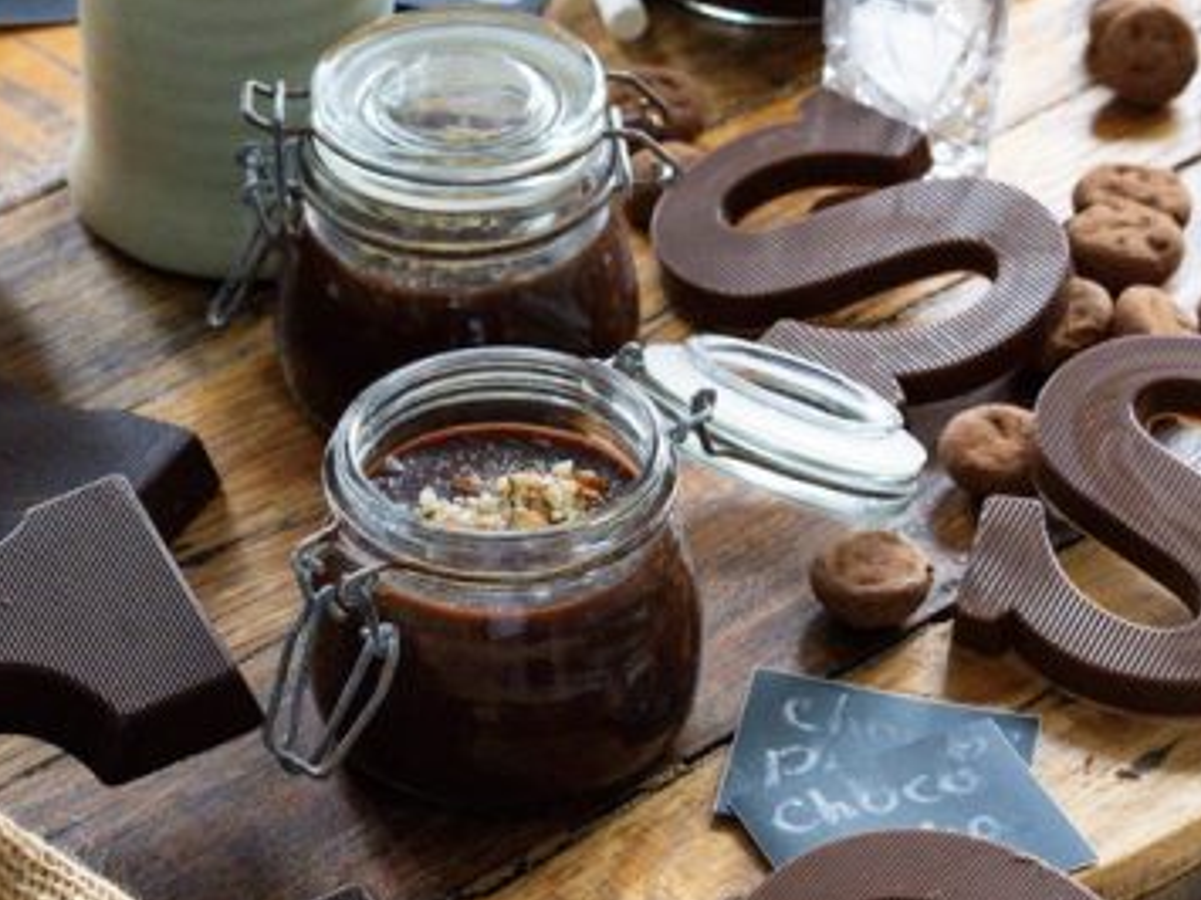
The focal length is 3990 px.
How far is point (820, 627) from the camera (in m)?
0.802
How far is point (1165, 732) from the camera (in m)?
0.779
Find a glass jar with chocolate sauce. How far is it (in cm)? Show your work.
Location: (542, 556)
Endpoints: (265, 739), (840, 373)
Size in pixels = √((840 − 265)² + (739 − 373)²) = 682 px
Real size ≈ 12.9 cm
Distance from the camera = focal length × real size ÷ size in pixels = 3990 × 12.9 ÷ 682 = 75.5 cm
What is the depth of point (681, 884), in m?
0.752
